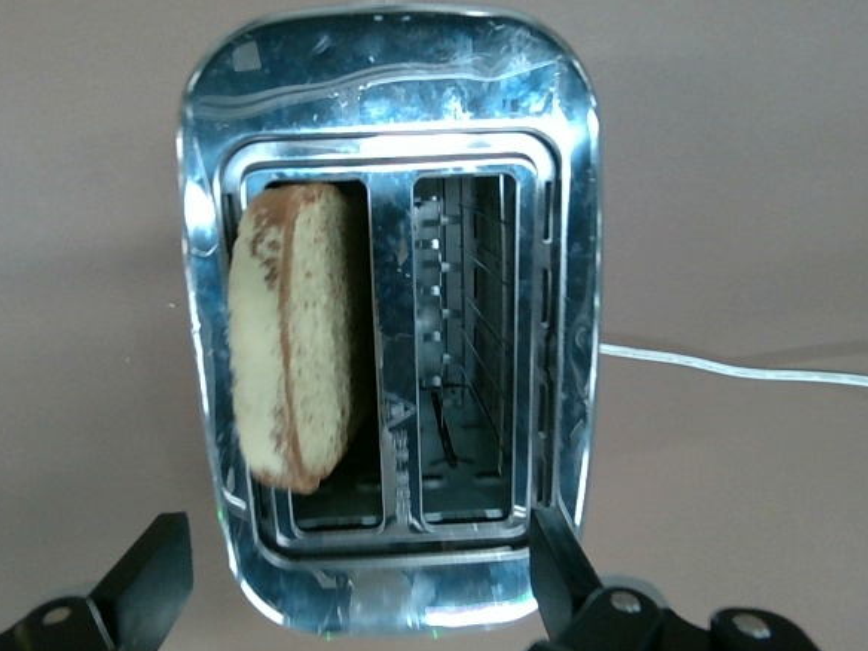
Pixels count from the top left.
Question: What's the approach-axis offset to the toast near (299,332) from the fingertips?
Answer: approx. 21 mm

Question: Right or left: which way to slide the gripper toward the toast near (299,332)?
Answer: left

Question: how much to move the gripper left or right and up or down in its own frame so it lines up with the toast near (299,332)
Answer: left 20 mm, then up 51 mm

